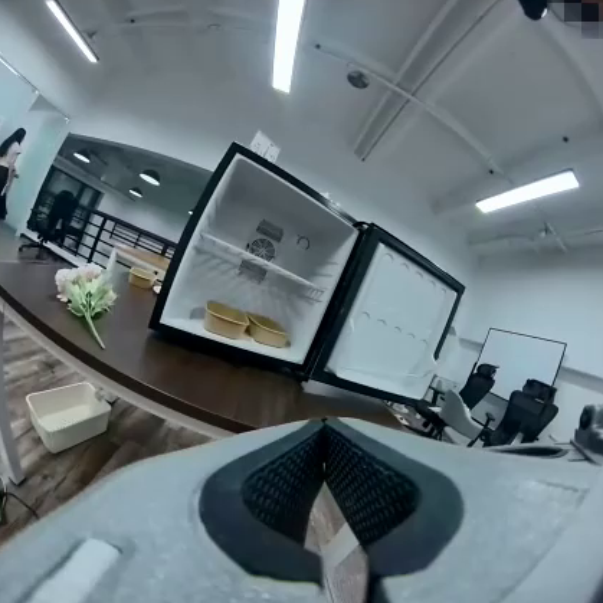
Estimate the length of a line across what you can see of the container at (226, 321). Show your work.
Actual span ~ 10.5 cm
Edges: (204, 314), (245, 327)
Span in the image = sqrt((245 - 204)**2 + (327 - 314)**2) = 43 px
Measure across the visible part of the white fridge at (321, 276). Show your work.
Actual span ~ 47.3 cm
Edges: (275, 369), (351, 217)
Span in the image = sqrt((351 - 275)**2 + (369 - 217)**2) = 170 px
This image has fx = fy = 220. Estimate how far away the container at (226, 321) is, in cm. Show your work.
Depth = focal length * actual span / span in the image = 220 * 10.5 / 43 = 53.7 cm
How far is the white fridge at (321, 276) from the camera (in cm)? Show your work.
Depth = focal length * actual span / span in the image = 220 * 47.3 / 170 = 61.2 cm
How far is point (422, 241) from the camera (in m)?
3.42
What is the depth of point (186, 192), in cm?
328.6
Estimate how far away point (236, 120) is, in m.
2.45
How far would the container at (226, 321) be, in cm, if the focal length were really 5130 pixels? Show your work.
Depth = focal length * actual span / span in the image = 5130 * 10.5 / 43 = 1252.7 cm
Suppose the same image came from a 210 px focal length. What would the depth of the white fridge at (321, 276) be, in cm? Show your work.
Depth = focal length * actual span / span in the image = 210 * 47.3 / 170 = 58.4 cm
